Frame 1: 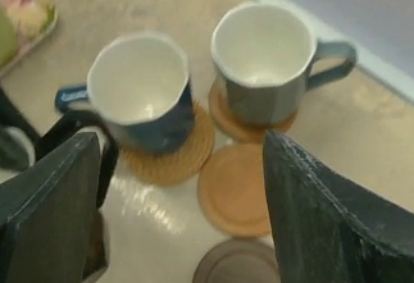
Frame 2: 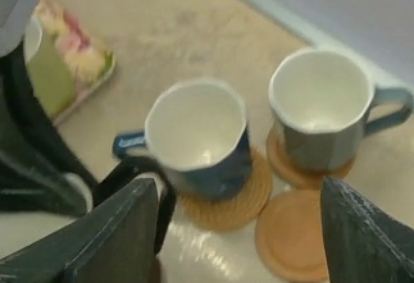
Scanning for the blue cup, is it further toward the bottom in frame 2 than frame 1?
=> Yes
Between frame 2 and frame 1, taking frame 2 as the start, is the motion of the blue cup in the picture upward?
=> Yes
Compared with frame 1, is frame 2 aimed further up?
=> Yes
